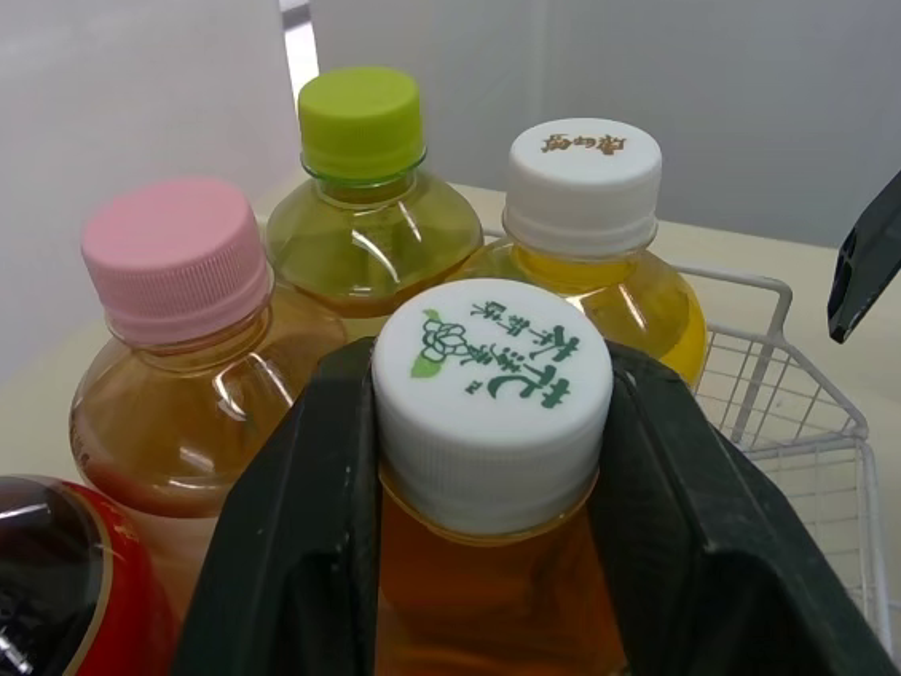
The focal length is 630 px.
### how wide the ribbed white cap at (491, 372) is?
0.028 m

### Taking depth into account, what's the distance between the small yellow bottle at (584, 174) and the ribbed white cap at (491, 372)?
0.048 m

